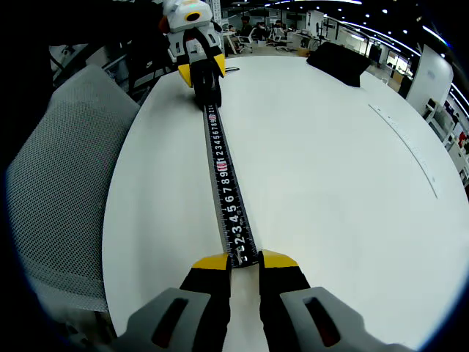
### What gripper opening do I need for the black tape measure at pixel 233,223 (mm)?
26 millimeters.

### At what distance from the camera does the black tape measure at pixel 233,223 appear (mm)?
134 millimeters.

